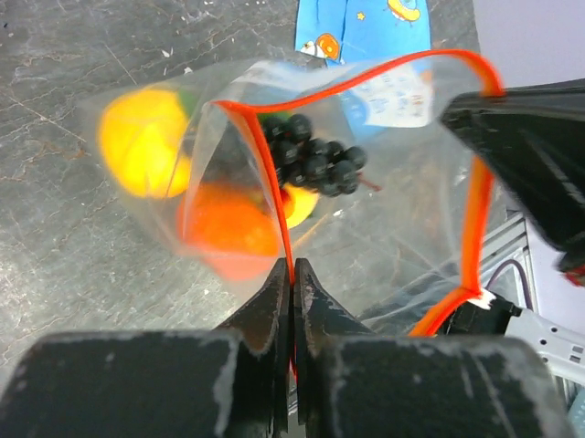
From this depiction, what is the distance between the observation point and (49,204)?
1.023ft

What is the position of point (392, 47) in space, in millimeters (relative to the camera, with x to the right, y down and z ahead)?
(130, -236, 489)

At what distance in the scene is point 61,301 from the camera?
0.320 metres

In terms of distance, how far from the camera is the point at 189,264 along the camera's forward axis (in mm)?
377

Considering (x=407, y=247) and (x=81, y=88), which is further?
(x=407, y=247)

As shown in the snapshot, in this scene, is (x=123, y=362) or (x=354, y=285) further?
(x=354, y=285)

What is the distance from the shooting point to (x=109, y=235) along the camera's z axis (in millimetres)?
337

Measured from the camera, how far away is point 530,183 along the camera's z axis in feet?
0.504

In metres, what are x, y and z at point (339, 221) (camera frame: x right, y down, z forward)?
(0.054, 0.004, 0.467)

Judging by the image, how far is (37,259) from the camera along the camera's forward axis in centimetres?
31.0

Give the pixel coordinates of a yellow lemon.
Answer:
(144, 141)

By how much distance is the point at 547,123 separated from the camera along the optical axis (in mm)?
134

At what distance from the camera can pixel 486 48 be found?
0.608 metres

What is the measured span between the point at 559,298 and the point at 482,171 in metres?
0.669

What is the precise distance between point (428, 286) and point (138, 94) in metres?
0.467

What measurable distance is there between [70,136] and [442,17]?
54.1 cm

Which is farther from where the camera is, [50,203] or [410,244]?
[410,244]

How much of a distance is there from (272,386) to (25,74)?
365 millimetres
